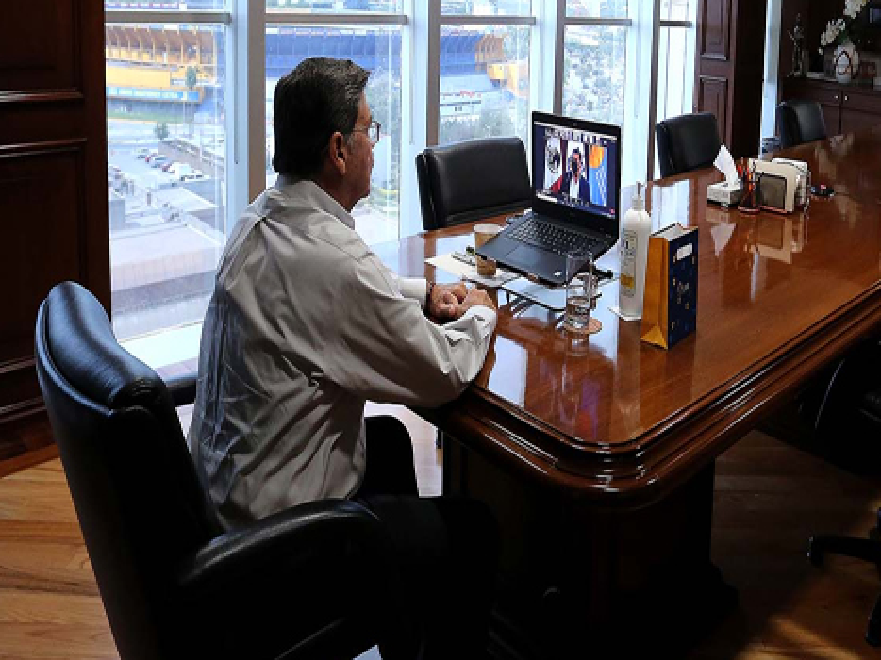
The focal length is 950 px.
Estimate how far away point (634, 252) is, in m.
2.031
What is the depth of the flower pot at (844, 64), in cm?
691.0
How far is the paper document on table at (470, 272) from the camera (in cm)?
239.0
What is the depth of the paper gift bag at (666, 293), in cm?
193.7
